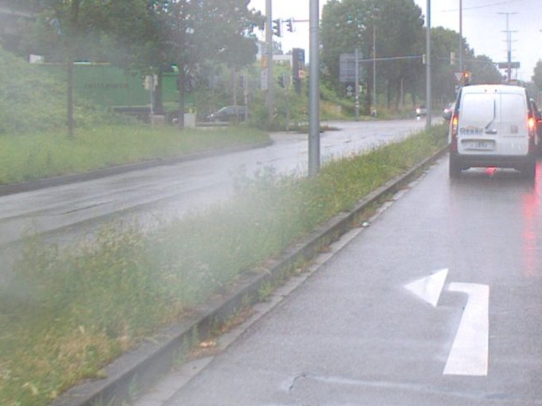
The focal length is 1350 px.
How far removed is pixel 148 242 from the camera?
10.1 meters

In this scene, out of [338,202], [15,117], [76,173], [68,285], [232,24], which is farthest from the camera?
[232,24]

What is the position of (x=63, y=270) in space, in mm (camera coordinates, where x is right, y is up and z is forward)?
(-1379, -424, 9367)

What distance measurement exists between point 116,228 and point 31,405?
5.19 meters

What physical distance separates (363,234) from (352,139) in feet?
29.8

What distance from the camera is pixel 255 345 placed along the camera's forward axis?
27.6 feet

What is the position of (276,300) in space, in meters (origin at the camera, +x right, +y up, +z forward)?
(0.05, -0.69, 10.34)

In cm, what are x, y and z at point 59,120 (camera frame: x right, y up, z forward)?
(-768, 289, 5063)

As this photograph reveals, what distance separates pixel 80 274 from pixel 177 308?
0.71 metres

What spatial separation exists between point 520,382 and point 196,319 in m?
2.23

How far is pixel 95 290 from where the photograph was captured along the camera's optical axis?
27.5 ft

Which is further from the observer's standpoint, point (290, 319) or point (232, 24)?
point (232, 24)

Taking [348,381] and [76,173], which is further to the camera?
[76,173]

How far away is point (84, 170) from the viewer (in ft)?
106

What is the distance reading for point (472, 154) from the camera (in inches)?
1033

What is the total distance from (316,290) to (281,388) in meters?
3.69

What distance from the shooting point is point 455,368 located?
7.67m

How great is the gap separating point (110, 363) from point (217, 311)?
1.60 meters

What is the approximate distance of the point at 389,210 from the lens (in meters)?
18.1

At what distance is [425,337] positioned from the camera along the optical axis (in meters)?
8.57

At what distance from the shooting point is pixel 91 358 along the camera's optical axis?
704 cm

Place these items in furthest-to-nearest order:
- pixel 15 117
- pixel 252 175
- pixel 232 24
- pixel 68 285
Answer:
pixel 232 24 → pixel 15 117 → pixel 252 175 → pixel 68 285

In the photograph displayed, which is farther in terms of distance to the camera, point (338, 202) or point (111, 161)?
point (111, 161)
